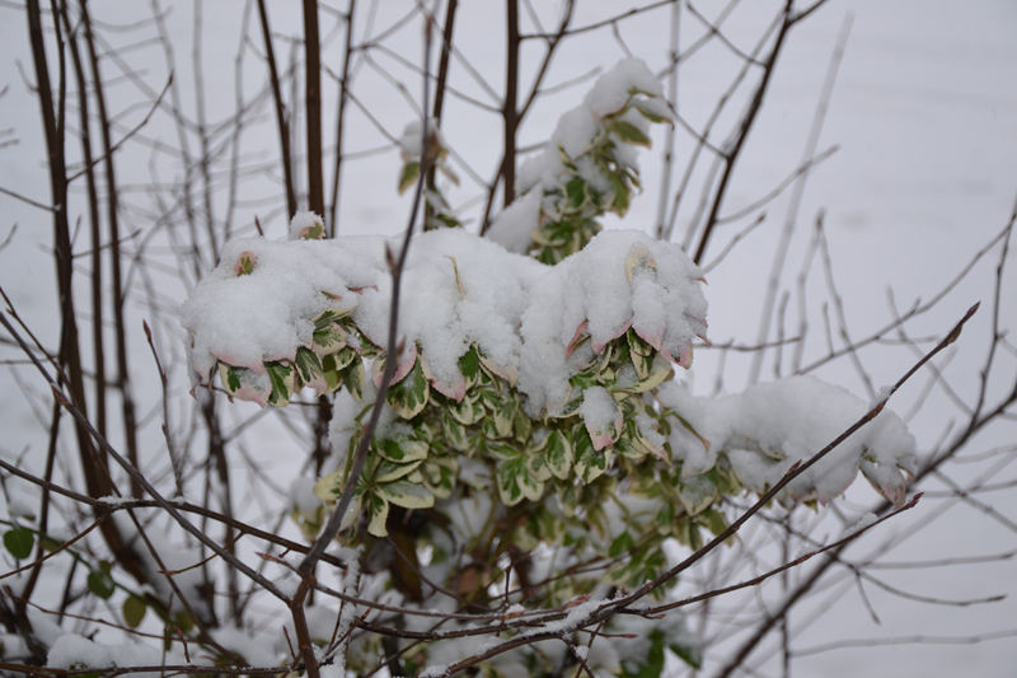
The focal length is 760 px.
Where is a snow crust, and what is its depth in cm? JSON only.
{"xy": [449, 305], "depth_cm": 52.4}
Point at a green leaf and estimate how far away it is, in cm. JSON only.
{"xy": [409, 393], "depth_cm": 51.2}
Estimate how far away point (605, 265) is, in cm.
49.2
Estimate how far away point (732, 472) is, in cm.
61.6
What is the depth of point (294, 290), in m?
0.455
